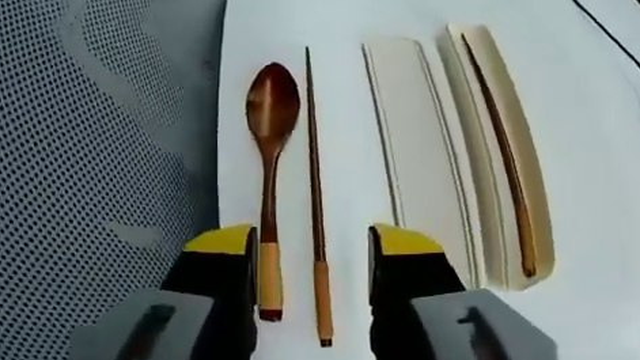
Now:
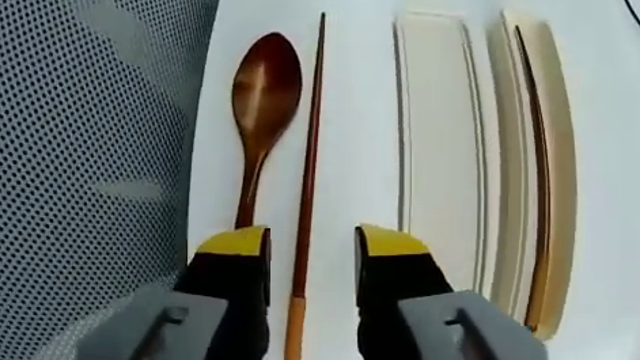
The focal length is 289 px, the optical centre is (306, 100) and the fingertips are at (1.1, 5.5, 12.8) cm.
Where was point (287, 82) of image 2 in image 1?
[288, 99]
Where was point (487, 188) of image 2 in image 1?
[460, 176]
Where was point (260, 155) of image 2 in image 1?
[274, 155]
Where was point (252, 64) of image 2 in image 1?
[259, 87]
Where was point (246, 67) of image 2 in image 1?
[255, 89]
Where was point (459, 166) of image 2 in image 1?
[433, 156]
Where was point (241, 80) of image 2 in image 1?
[252, 100]
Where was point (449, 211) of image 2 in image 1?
[432, 195]
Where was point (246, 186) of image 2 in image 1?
[267, 181]
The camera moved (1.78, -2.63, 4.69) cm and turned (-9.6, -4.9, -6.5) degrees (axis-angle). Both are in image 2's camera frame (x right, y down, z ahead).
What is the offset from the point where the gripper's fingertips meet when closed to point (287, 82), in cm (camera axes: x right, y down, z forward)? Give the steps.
In image 1: (288, 99)
Lens distortion: small
With the camera's turn undone = (288, 99) rotated by (9.6, 4.9, 6.5) degrees = (316, 50)
Disparity in y = 50 - 82 = -32 px
Pixels from centre = 50 - 100 = -50 px
Depth = (focal length * move down - pixels from centre * move ahead) / disparity = (289 * (-2.63) - (-50) * 4.69) / (-32) = (-760.07 - (-234.5)) / (-32) = -525.57 / (-32) = 16.4 cm
Right of the camera = (x - centre x) * depth / focal length = (287 - 306) * 16.4 / 289 = -1.1 cm
Down from the camera = (y - centre y) * depth / focal length = (82 - 100) * 16.4 / 289 = -1.0 cm
Offset = (right, down, depth) - fingertips = (-1.1, -1.0, 16.4) - (1.1, 5.5, 12.8) = (-2.2, -6.5, 3.6) cm
Would the fingertips close on that exact spot? no
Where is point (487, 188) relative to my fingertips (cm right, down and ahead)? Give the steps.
In image 1: (460, 176)
Lens distortion: too large to triangulate
Depth by eye ≈ 14.6 cm
Right of the camera ≈ 11.1 cm
Down from the camera ≈ 5.4 cm
Offset = (right, down, depth) - fingertips = (11.1, 5.4, 14.6) - (1.1, 5.5, 12.8) = (10.0, -0.1, 1.8) cm
Would the fingertips close on that exact spot? no
